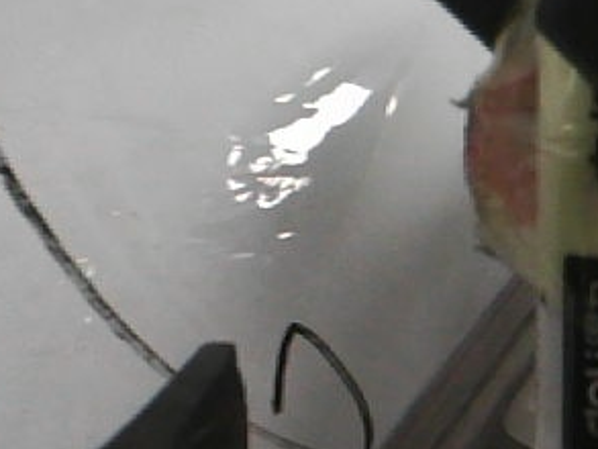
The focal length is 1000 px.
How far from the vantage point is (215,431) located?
0.332 feet

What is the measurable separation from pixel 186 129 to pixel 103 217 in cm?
2.9

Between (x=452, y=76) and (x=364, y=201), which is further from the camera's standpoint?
(x=452, y=76)

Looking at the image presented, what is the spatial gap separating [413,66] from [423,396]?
90mm

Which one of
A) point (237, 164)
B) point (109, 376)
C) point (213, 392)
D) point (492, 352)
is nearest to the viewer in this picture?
point (213, 392)

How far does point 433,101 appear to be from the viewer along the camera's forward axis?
27.9cm

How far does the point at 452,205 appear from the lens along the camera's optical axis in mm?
276

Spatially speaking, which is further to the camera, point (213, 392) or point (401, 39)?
point (401, 39)

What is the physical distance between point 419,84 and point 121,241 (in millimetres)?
97

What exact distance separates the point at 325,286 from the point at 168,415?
15.5 cm

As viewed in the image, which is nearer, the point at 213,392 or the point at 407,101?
the point at 213,392

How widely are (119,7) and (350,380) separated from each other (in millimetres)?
104

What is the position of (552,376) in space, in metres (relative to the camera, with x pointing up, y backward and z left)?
(-0.019, -0.125, -0.031)

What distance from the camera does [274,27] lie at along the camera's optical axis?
257 mm

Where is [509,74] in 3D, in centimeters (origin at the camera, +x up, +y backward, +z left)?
(2.0, -12.9, -2.7)

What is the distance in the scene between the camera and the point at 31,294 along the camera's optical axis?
8.50 inches

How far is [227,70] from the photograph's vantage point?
0.25 meters

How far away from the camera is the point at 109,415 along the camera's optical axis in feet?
0.72

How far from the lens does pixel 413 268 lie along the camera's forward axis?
0.27 m

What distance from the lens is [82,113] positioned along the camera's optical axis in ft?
0.75

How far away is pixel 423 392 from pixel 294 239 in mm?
52

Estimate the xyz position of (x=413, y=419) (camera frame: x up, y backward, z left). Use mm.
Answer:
(-48, -255, -29)

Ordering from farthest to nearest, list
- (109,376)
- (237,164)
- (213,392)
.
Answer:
1. (237,164)
2. (109,376)
3. (213,392)
